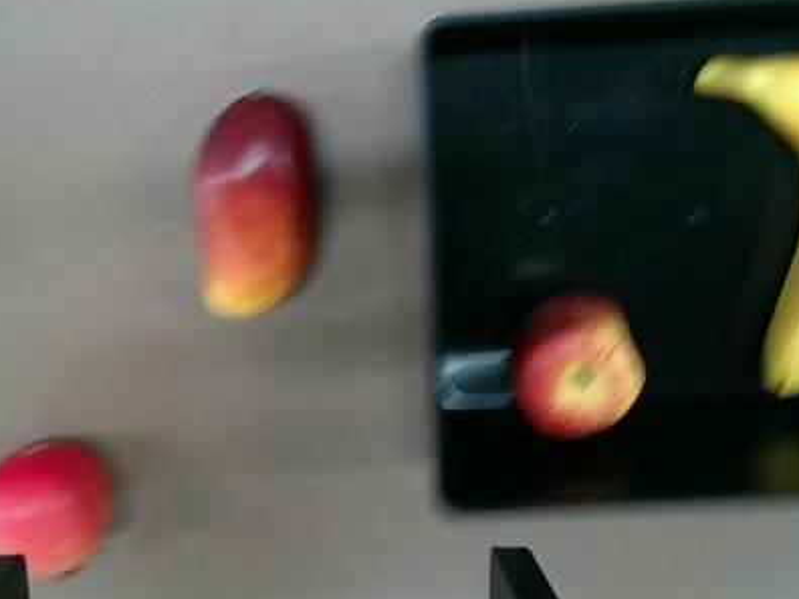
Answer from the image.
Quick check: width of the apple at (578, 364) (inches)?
That'd be about 2.6 inches.

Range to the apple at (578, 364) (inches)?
About 15.8 inches.

